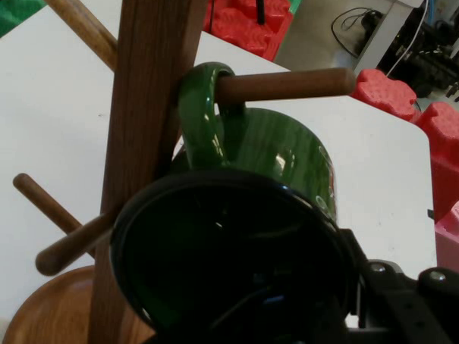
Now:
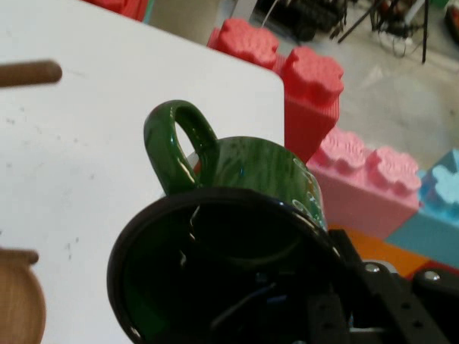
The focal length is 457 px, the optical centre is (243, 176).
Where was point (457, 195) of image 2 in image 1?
out of view
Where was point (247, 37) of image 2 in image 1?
[384, 88]
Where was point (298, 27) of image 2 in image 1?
[414, 83]
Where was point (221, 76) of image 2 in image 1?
[363, 125]
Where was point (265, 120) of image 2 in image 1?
[411, 175]
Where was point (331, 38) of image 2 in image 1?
[447, 96]
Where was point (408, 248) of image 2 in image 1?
out of view
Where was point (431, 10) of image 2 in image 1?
out of view
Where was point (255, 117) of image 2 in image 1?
[399, 170]
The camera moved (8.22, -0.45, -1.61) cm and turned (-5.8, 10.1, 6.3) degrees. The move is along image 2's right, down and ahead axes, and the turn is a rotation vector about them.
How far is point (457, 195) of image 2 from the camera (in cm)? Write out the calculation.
Match in image 1: out of view, so can't triangulate
Depth by eye: about 117.0 cm
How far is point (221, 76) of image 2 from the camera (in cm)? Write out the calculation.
Match in image 1: (363, 125)
Lens distortion: small
Without the rotation = (363, 125) rotated by (5.8, -10.1, -6.3) degrees = (273, 71)
Disparity in x = 273 - 221 = 52 px
Pixels from centre = 273 - 243 = 30 px
Depth = (focal length * move right - pixels from centre * move ahead) / disparity = (457 * 8.22 - 30 * (-1.61)) / 52 = (3756.54 - (-48.3)) / 52 = 3804.84 / 52 = 73.2 cm
